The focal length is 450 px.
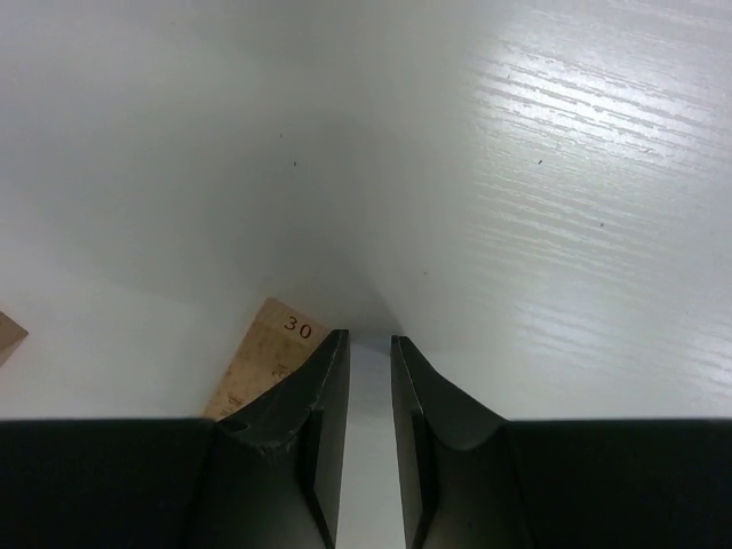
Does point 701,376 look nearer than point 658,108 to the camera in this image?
No

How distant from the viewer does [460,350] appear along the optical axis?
0.489 ft

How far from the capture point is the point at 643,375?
0.146 meters

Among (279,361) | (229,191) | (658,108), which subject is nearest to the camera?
(658,108)

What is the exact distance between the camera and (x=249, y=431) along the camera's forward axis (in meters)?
0.070

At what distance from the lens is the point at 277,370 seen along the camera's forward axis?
156 millimetres

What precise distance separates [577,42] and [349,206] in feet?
0.232

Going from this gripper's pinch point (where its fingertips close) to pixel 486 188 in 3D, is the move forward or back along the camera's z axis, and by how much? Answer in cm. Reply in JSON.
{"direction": "back", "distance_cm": 2.4}

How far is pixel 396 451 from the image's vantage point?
0.172 m

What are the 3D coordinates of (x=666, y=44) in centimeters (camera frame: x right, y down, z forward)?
(6.9, -5.6, 10.6)

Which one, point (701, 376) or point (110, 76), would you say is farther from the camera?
point (701, 376)

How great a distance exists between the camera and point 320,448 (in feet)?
0.295

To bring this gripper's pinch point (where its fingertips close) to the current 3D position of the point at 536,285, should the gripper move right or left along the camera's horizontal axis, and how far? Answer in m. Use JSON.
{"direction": "right", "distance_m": 0.052}

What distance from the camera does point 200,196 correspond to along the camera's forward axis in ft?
0.443

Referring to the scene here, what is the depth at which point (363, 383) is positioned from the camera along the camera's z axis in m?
0.159

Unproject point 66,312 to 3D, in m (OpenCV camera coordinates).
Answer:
(-0.110, 0.012, 0.160)

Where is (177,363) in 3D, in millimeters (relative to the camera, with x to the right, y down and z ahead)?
(-72, 30, 164)

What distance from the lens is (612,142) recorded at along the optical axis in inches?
4.58

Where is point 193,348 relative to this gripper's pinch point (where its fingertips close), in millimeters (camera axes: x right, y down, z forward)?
(-62, 3, 12)

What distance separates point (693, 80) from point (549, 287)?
0.206 ft

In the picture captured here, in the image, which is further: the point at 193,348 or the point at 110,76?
the point at 193,348

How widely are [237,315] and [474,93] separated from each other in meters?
0.101

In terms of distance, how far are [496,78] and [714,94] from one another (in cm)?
5.3

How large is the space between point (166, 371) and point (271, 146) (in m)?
0.095

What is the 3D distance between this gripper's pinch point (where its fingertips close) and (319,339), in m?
0.016

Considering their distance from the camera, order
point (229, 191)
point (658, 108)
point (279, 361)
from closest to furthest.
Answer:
point (658, 108), point (229, 191), point (279, 361)

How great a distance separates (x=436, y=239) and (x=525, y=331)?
0.139ft
